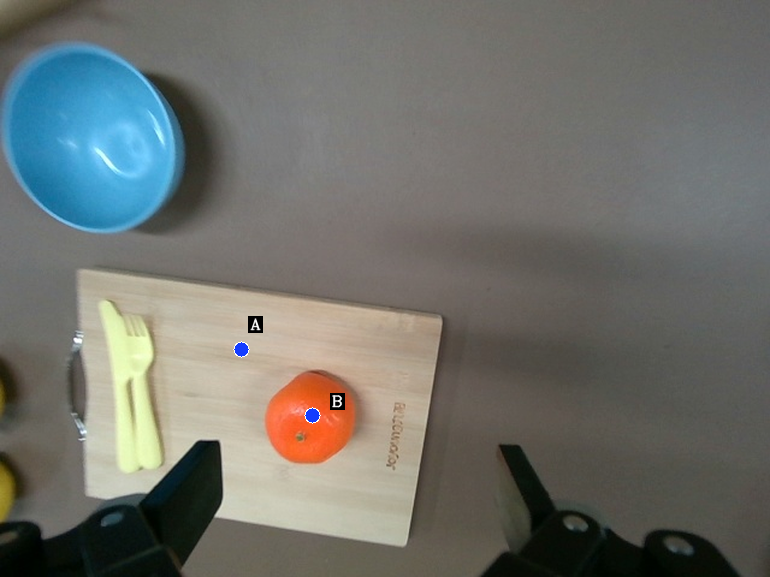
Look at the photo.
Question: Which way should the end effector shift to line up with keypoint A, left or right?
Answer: Left

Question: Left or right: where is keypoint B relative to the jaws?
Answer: Left

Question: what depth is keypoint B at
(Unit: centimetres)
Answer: Roughly 37.4 cm

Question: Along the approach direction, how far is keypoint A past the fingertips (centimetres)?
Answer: Roughly 25.9 cm

